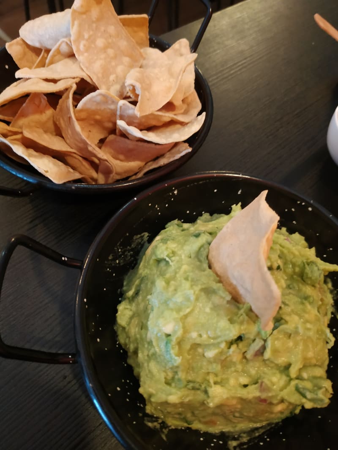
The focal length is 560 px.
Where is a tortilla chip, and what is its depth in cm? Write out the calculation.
Position in the image: (249, 258)
Opposite edges: (244, 208), (262, 328)
Apparent span = √((262 − 244)² + (328 − 208)²) = 121 px
Actual span ≈ 6.8 cm
Depth = focal length × actual span ÷ apparent span = 560 × 6.8 ÷ 121 = 31.5 cm
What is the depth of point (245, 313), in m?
0.323
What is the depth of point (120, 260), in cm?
37.4
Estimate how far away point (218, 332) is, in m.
0.317
